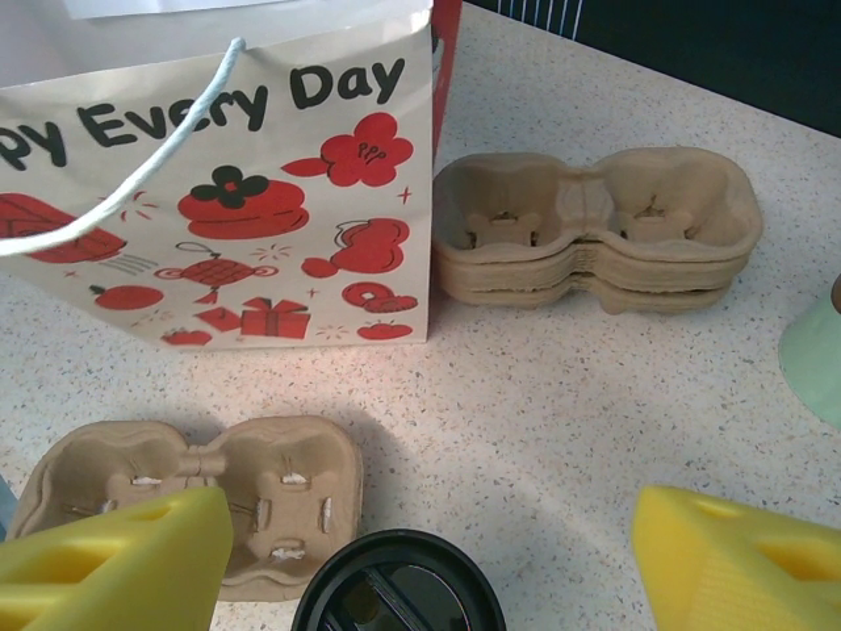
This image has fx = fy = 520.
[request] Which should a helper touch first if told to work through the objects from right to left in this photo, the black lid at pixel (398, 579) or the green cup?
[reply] the green cup
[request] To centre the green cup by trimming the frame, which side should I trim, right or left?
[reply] left
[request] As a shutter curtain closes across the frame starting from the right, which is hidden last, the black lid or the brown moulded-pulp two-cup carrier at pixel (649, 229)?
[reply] the black lid
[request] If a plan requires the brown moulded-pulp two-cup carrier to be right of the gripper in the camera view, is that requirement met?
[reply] yes
